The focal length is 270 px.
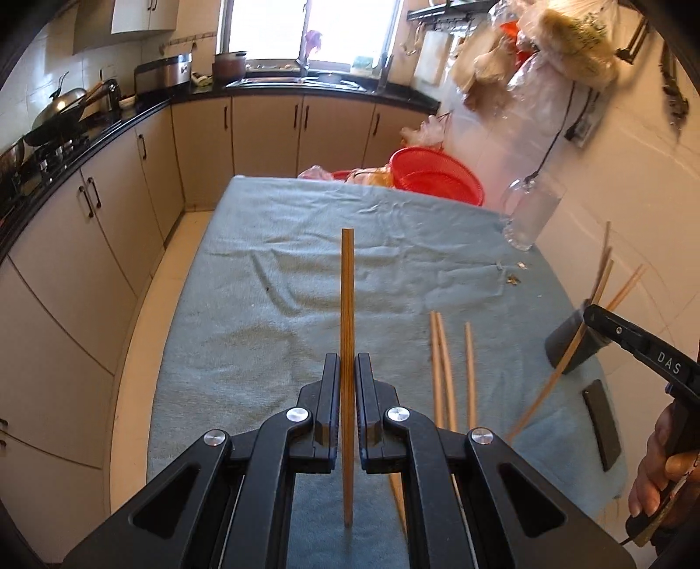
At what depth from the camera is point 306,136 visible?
124.4 cm

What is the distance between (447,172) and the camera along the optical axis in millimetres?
906

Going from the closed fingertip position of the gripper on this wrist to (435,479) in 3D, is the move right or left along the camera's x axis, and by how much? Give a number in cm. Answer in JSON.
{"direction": "right", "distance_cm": 2.1}

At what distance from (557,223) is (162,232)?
67.48 inches

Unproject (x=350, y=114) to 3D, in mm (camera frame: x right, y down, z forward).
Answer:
(16, -913, 1171)

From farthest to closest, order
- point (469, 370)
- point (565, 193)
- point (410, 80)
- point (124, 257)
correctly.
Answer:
point (410, 80) → point (124, 257) → point (565, 193) → point (469, 370)

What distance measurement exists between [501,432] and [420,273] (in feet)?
0.82

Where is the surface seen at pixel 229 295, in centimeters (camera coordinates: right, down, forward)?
(-14.3, 0.4, 30.6)

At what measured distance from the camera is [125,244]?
839 millimetres

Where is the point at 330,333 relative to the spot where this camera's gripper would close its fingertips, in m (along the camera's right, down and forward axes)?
(-0.019, 0.012, 0.169)

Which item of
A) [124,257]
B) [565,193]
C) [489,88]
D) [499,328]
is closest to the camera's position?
[499,328]

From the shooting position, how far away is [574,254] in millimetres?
514

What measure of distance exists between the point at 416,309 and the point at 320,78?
1.53m

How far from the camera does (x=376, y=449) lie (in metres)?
0.07

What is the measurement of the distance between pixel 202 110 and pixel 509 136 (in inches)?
55.66

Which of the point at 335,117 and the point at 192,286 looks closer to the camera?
the point at 192,286

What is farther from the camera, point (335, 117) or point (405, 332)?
point (335, 117)

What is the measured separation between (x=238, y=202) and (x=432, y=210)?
1.250 feet

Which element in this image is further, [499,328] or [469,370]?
[499,328]

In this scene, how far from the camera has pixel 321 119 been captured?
117.7 cm

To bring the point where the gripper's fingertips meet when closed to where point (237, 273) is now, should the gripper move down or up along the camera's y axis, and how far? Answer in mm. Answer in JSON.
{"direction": "up", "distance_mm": 59}

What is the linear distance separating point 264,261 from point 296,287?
61 millimetres

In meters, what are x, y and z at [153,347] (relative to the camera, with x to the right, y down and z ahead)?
(-0.833, 0.239, 0.920)

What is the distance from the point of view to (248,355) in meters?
0.26

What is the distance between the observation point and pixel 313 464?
0.06 metres

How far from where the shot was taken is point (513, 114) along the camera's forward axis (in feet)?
2.14

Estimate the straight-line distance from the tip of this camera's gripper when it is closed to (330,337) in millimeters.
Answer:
169
